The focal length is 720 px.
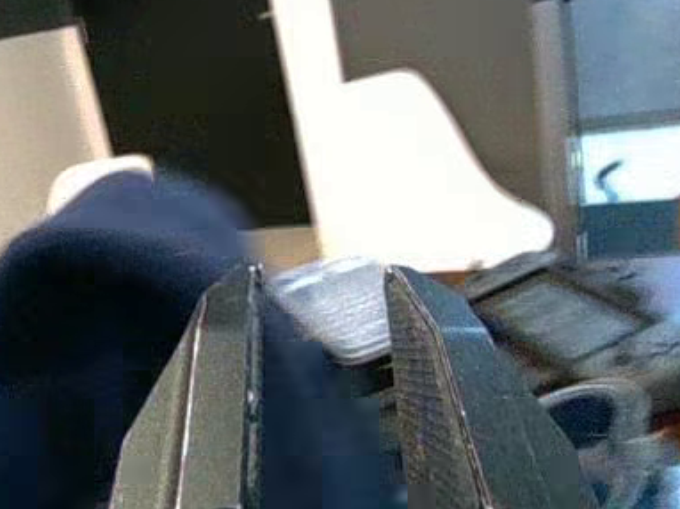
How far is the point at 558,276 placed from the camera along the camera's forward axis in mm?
509

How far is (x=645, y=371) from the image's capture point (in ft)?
1.295

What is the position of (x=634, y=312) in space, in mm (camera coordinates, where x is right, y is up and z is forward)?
(171, -33, 446)

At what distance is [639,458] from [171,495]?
0.335m

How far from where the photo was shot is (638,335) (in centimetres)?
41.7

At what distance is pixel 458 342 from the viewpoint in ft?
0.292

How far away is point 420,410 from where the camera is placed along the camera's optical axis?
9.0 centimetres

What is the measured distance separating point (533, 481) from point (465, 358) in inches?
0.70

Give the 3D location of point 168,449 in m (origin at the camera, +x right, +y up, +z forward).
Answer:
(-0.017, -0.019, 0.073)

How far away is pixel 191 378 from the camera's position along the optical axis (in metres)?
0.081

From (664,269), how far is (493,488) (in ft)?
1.765

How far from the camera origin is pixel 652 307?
17.80 inches

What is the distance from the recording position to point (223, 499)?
6.8cm

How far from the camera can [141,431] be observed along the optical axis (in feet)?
0.247

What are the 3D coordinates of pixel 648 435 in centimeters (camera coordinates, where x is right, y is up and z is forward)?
(15.7, -9.1, 39.7)

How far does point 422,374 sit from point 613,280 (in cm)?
45.4
